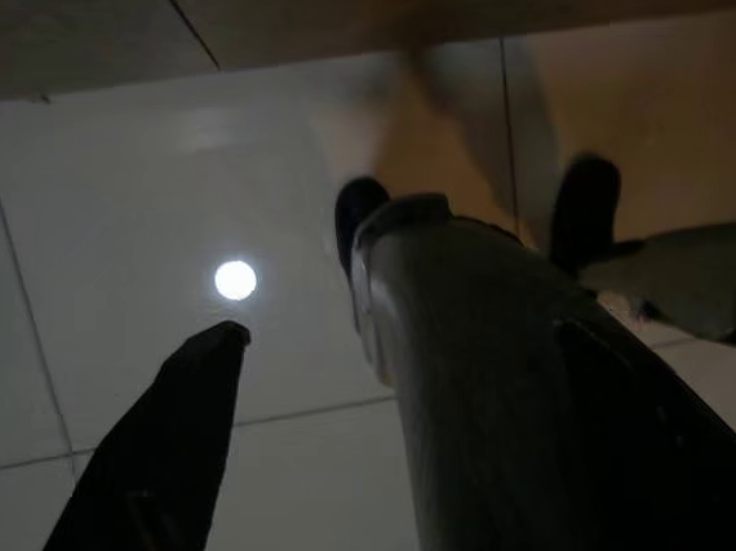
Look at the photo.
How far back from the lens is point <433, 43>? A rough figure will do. It's roughly 21 inches from the lens.
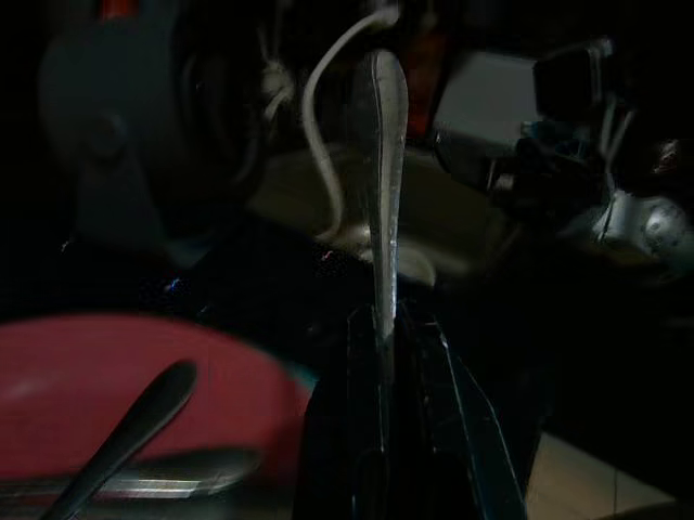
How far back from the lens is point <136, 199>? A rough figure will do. It's roughly 12 inches from the lens.
